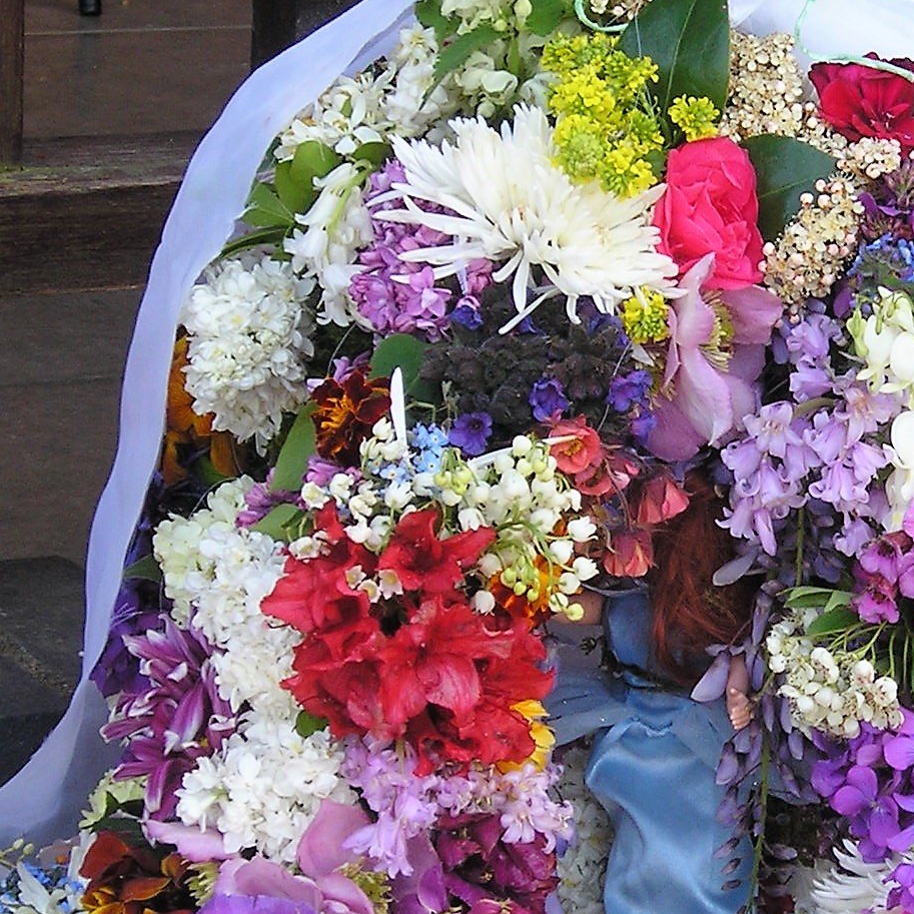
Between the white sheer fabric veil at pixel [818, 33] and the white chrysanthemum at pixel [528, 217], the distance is 0.16 m.
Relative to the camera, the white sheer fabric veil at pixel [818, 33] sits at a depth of 1.43 m.
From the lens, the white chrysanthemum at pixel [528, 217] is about 1.34 m away.
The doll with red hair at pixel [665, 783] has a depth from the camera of 1.43 m.
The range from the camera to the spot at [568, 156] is 1.35 m.
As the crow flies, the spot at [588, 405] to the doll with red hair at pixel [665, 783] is 0.16 m.
